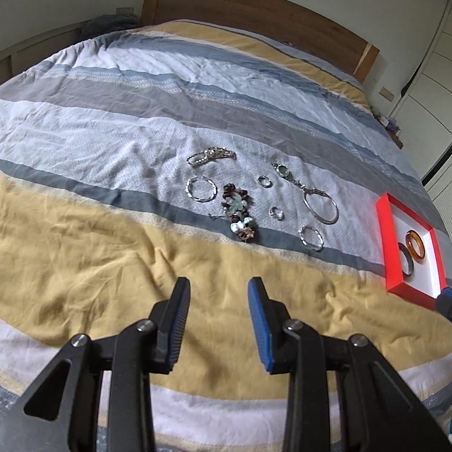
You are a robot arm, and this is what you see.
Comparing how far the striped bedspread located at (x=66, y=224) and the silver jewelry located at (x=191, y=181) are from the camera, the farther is the silver jewelry.
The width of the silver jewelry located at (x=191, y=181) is 1.6 inches.
